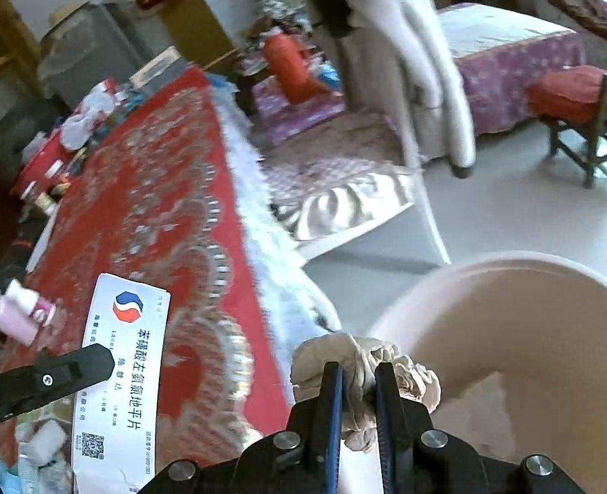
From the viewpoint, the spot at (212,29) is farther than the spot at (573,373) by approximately 1.956 m.
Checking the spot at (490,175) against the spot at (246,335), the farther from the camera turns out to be the spot at (490,175).
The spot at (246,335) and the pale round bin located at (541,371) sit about 0.341 m from each other.
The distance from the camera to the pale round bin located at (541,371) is 0.313 m.
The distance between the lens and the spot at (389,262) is 1.153 m.
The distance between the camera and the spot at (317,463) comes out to 0.067 m.
